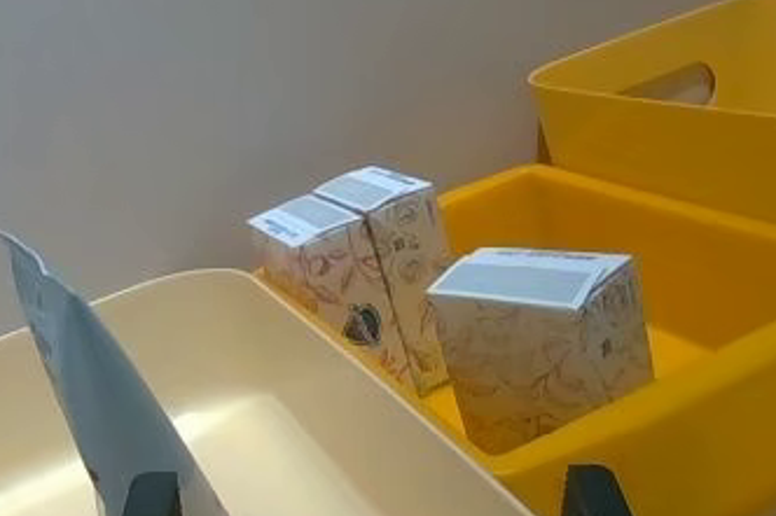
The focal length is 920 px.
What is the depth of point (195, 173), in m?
0.469
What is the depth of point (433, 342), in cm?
42.9
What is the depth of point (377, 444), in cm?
33.3
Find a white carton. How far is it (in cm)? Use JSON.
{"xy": [543, 328], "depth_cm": 28.7}
